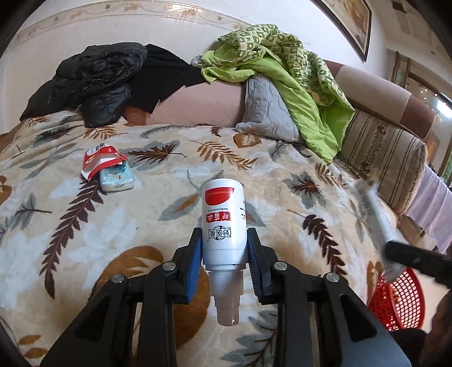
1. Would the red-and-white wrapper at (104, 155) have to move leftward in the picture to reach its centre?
no
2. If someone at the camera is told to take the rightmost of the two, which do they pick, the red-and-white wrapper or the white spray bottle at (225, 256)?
the white spray bottle
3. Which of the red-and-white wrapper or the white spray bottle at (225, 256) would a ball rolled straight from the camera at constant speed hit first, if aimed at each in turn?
the white spray bottle
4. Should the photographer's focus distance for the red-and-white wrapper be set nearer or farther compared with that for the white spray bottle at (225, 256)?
farther
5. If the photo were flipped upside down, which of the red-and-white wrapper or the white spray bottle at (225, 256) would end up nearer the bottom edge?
the red-and-white wrapper
